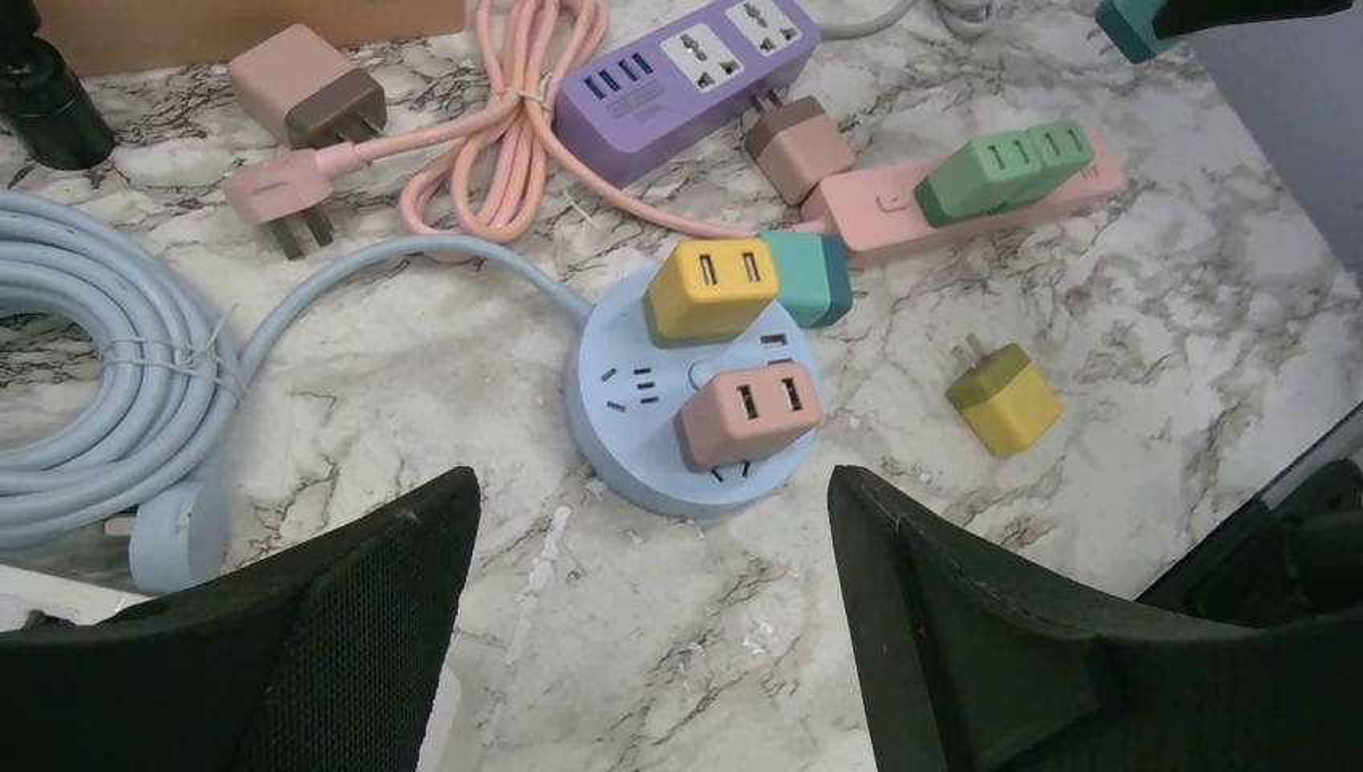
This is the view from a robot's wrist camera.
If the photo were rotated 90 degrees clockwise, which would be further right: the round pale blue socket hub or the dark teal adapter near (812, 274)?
The dark teal adapter
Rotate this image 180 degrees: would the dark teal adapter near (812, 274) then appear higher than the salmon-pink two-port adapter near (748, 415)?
No
